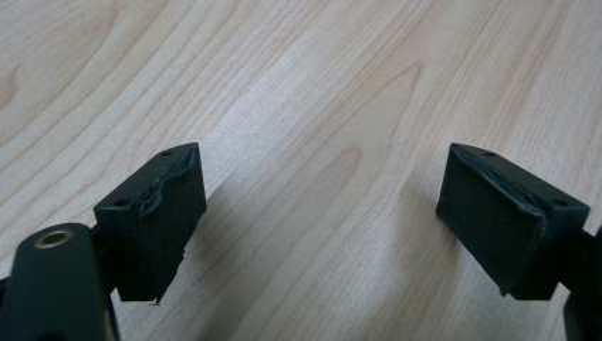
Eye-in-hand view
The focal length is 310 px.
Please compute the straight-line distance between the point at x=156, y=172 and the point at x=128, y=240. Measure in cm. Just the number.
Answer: 1.9
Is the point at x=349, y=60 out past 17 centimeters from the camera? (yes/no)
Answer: no
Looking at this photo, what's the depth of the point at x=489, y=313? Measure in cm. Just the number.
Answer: 9.4
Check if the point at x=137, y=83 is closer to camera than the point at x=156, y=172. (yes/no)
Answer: no
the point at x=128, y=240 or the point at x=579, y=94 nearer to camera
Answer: point at x=128, y=240
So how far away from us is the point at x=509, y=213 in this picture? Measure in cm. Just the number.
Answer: 6.7
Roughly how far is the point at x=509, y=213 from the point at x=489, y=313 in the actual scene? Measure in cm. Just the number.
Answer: 4.5
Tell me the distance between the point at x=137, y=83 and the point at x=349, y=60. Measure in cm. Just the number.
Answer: 8.9
